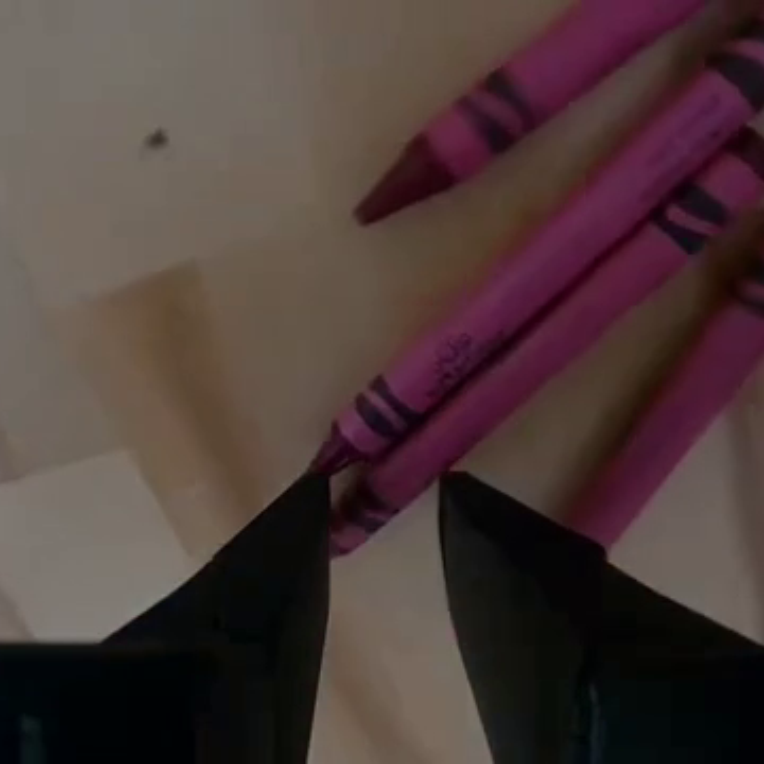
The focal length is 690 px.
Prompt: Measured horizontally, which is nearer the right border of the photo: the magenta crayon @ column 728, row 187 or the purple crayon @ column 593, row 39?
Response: The magenta crayon

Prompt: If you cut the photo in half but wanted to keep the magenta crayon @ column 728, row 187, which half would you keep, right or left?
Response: Right

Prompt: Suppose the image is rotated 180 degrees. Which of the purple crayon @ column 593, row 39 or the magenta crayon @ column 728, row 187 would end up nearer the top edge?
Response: The magenta crayon

